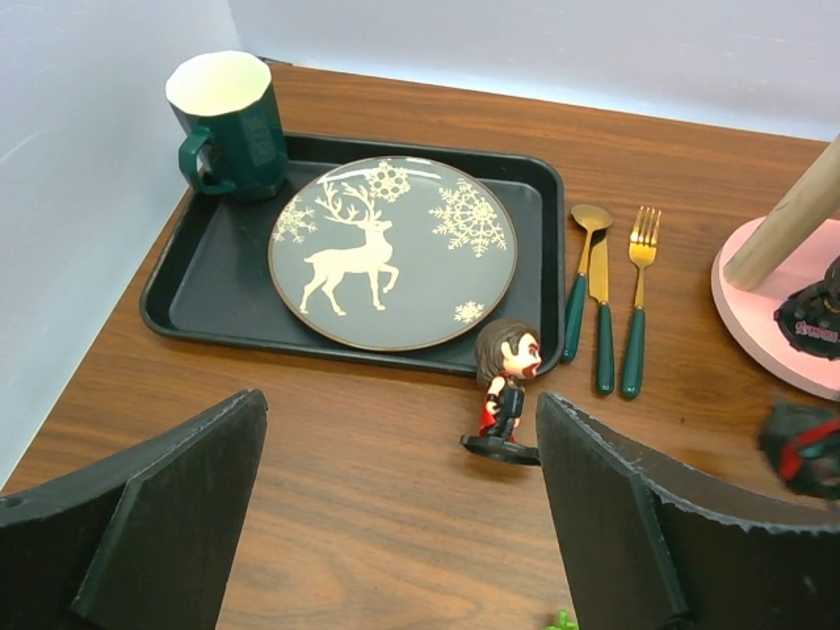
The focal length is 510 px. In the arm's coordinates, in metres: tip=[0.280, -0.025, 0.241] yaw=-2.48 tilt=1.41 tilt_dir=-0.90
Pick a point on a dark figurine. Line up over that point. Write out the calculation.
Dark figurine: at (817, 311)
Where the gripper would land: (413, 541)
Offset right in the picture: about 0.308 m
Offset up in the picture: about 0.155 m
Picture right, in the arm's axes = (cos(yaw), sin(yaw)) = (cos(-2.48), sin(-2.48)) = (-0.789, -0.614)
Picture up, in the arm's axes = (-sin(yaw), cos(yaw)) = (0.614, -0.789)
Move = offset right * picture right + offset up * picture up = 0.308 * (-0.789, -0.614) + 0.155 * (0.614, -0.789) = (-0.148, -0.311) m
Target = tip + move = (0.280, -0.025) + (-0.148, -0.311) = (0.132, -0.336) m
Length of the move = sqrt((-0.148)^2 + (-0.311)^2) = 0.344 m
Already lined up (within 0.02 m)? 0.344 >= 0.02, so no
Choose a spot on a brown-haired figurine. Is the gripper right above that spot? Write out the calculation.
Brown-haired figurine: at (508, 391)
Where the gripper would land: (413, 541)
Offset right in the picture: about 0.064 m
Offset up in the picture: about 0.085 m
Picture right, in the arm's axes = (cos(yaw), sin(yaw)) = (cos(-2.48), sin(-2.48)) = (-0.789, -0.614)
Picture up, in the arm's axes = (-sin(yaw), cos(yaw)) = (0.614, -0.789)
Move = offset right * picture right + offset up * picture up = 0.064 * (-0.789, -0.614) + 0.085 * (0.614, -0.789) = (0.002, -0.106) m
Target = tip + move = (0.280, -0.025) + (0.002, -0.106) = (0.282, -0.131) m
Length of the move = sqrt(0.002^2 + (-0.106)^2) = 0.106 m
Lined up (within 0.02 m)? 0.106 >= 0.02, so no
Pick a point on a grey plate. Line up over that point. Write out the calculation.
Grey plate: at (395, 251)
Where the gripper would land: (413, 541)
Offset right in the picture: about -0.019 m
Offset up in the picture: about 0.239 m
Picture right, in the arm's axes = (cos(yaw), sin(yaw)) = (cos(-2.48), sin(-2.48)) = (-0.789, -0.614)
Picture up, in the arm's axes = (-sin(yaw), cos(yaw)) = (0.614, -0.789)
Move = offset right * picture right + offset up * picture up = -0.019 * (-0.789, -0.614) + 0.239 * (0.614, -0.789) = (0.162, -0.177) m
Target = tip + move = (0.280, -0.025) + (0.162, -0.177) = (0.442, -0.202) m
Length of the move = sqrt(0.162^2 + (-0.177)^2) = 0.240 m
Already lined up (within 0.02 m)? 0.240 >= 0.02, so no
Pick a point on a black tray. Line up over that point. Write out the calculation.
Black tray: at (185, 269)
Where the gripper would land: (413, 541)
Offset right in the picture: about -0.205 m
Offset up in the picture: about 0.222 m
Picture right, in the arm's axes = (cos(yaw), sin(yaw)) = (cos(-2.48), sin(-2.48)) = (-0.789, -0.614)
Picture up, in the arm's axes = (-sin(yaw), cos(yaw)) = (0.614, -0.789)
Move = offset right * picture right + offset up * picture up = -0.205 * (-0.789, -0.614) + 0.222 * (0.614, -0.789) = (0.298, -0.049) m
Target = tip + move = (0.280, -0.025) + (0.298, -0.049) = (0.578, -0.074) m
Length of the move = sqrt(0.298^2 + (-0.049)^2) = 0.302 m
Already lined up (within 0.02 m)? 0.302 >= 0.02, so no
